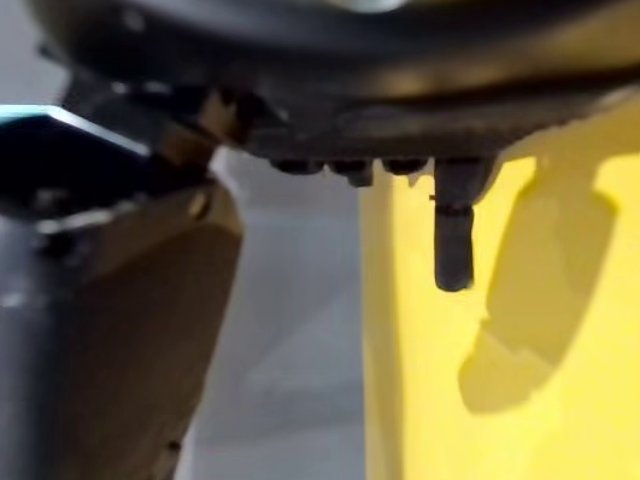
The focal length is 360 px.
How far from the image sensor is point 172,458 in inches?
2.80

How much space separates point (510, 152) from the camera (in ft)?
0.43

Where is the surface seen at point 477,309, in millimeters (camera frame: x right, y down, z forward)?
(71, 31, 159)

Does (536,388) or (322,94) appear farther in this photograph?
(536,388)

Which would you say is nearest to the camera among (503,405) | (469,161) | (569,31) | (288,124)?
(569,31)

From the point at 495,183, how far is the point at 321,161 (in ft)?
0.27

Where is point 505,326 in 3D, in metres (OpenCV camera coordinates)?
(0.073, 0.034, 0.139)

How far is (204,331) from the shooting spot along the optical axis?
2.54 inches

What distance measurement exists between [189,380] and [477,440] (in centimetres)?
14.2

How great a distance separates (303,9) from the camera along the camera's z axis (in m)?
0.04

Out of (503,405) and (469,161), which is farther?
(503,405)

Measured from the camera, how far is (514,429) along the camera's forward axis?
13.4cm

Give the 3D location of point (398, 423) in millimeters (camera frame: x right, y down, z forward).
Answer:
(57, 133, 262)

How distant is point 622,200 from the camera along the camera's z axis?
0.09 meters

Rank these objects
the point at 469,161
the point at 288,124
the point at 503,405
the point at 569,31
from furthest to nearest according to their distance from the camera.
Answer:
the point at 503,405 → the point at 469,161 → the point at 288,124 → the point at 569,31

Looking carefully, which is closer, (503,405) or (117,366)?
(117,366)

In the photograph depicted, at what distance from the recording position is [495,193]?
0.458 ft

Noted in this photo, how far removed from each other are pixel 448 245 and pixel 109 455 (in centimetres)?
10.4

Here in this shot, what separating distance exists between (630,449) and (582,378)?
20 mm

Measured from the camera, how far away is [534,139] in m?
0.12

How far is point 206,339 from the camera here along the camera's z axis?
0.07m

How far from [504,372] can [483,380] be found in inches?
0.63

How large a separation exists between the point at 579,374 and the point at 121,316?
12.2cm
